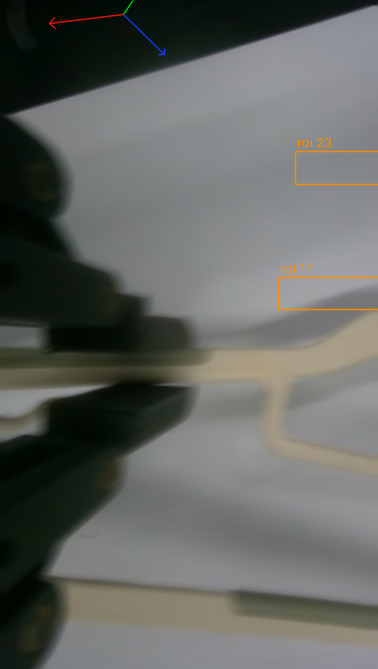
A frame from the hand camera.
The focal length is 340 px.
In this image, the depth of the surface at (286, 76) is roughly 15 centimeters.
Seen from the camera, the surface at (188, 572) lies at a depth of 15 centimeters.
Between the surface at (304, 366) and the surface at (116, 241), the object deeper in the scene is the surface at (116, 241).
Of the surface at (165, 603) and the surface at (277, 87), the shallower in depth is the surface at (165, 603).
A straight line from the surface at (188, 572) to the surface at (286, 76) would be 22 centimeters long.
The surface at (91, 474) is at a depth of 6 centimeters.
